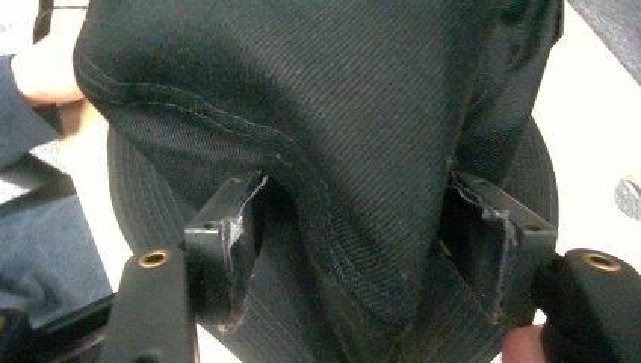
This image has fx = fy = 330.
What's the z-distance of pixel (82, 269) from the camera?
36.0 cm.
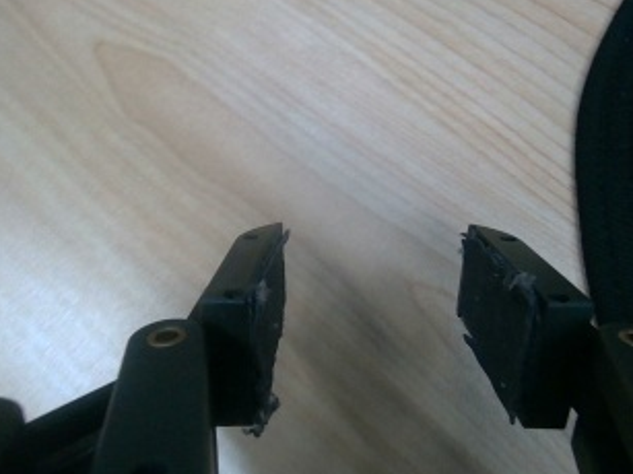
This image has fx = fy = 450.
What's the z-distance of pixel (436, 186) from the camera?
13.9 cm.
